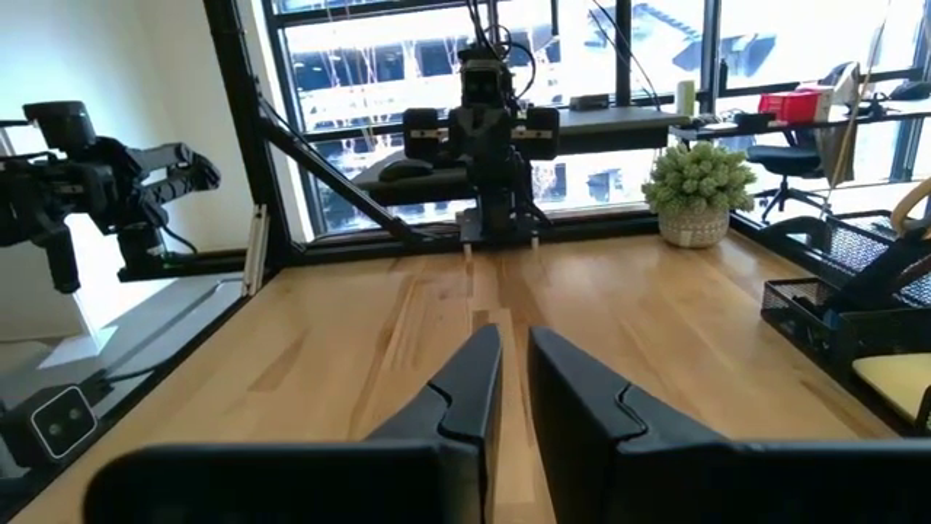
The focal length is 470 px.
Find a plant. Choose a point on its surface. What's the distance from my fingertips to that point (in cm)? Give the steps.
Where the fingertips would meet: at (521, 343), depth: about 10.9 cm
Plant: at (700, 176), depth: about 62.2 cm
Ahead = object depth - fingertip depth = 62.2 - 10.9 = 51.3 cm
Right of the fingertips: about 28.7 cm
Down from the fingertips: about -13.2 cm
Straight-line distance = sqrt(ahead^2 + right^2 + down^2) = sqrt(51.3^2 + 28.7^2 + (-13.2)^2) = 60.2 cm
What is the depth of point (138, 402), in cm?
44.5
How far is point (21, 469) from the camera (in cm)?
35.9
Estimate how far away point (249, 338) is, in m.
0.55
